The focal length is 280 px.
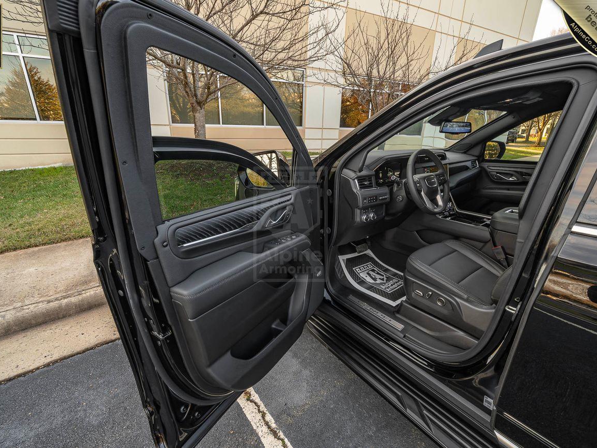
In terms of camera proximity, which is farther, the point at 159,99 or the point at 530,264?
the point at 159,99

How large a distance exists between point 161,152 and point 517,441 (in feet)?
5.78

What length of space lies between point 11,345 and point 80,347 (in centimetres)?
56

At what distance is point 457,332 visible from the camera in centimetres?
161

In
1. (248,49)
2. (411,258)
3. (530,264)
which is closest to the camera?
(530,264)

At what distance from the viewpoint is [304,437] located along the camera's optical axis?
5.22 ft

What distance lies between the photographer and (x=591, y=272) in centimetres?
84

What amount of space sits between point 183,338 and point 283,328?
2.04 ft

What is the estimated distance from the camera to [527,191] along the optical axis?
1281mm

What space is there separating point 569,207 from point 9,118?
857 cm

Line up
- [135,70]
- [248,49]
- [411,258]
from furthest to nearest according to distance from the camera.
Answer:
[248,49]
[411,258]
[135,70]

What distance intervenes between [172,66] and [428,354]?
2.74 m

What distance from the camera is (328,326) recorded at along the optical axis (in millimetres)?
1972

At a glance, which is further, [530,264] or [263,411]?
[263,411]

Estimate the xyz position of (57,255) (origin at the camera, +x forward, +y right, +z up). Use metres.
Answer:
(3.20, -2.88, -0.37)

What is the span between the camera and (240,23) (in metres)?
5.30

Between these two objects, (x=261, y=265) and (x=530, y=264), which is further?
(x=261, y=265)

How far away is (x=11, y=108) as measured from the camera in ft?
18.1

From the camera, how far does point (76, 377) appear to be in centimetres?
189

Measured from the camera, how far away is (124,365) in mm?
2004

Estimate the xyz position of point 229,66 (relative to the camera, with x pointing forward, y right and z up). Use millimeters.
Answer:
(1165, -295, 669)

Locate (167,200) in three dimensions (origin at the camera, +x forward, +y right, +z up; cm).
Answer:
(113, -55, 10)

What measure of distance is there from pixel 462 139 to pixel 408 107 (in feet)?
7.29
